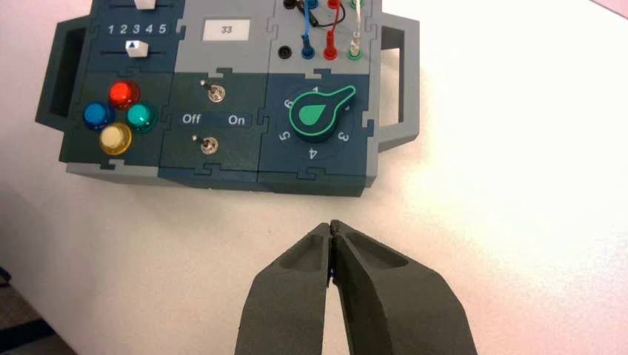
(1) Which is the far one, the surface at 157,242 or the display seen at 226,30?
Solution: surface at 157,242
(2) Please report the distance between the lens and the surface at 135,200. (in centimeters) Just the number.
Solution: 39.7
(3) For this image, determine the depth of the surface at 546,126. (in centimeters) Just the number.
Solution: 36.8
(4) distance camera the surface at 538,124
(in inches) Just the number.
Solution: 14.5
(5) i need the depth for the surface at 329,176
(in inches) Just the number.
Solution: 11.4
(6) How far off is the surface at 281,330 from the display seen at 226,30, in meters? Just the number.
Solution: 0.330
